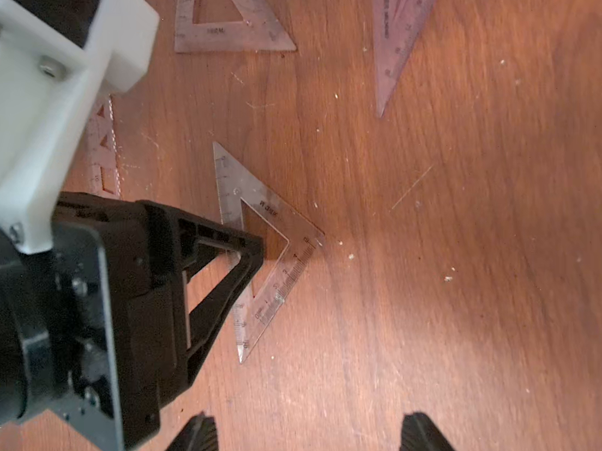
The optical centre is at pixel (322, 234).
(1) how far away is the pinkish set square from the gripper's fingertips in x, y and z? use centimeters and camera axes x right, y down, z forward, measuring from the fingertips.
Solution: (-4.8, -15.4, 10.8)
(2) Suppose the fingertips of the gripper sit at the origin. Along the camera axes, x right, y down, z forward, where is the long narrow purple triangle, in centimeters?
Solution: (3.9, -14.1, 6.6)
